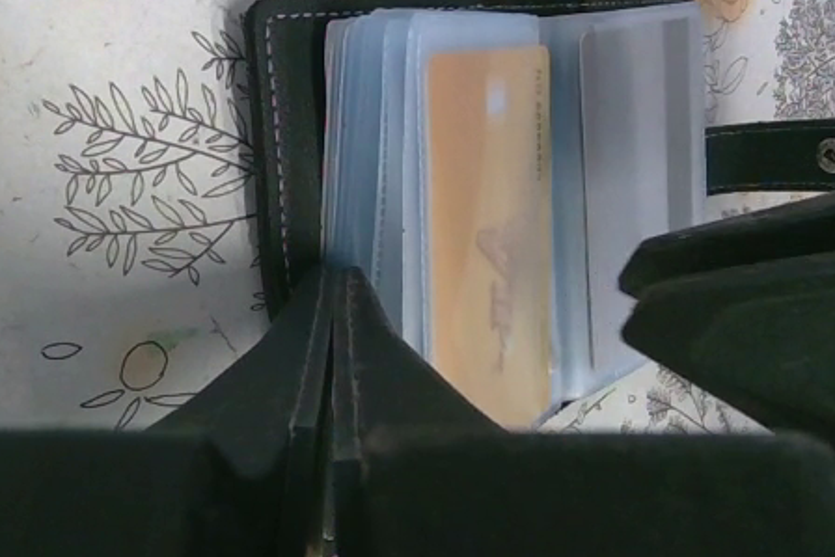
Q1. Which side, right or left, should the arm veer to deliberately nudge the black card holder near (x=789, y=155)? Answer in JSON.
A1. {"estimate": "right"}

Q2. In standard image coordinates, is the x value of the black card holder near (x=789, y=155) greater than half the image width? Answer in JSON.
A2. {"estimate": "yes"}

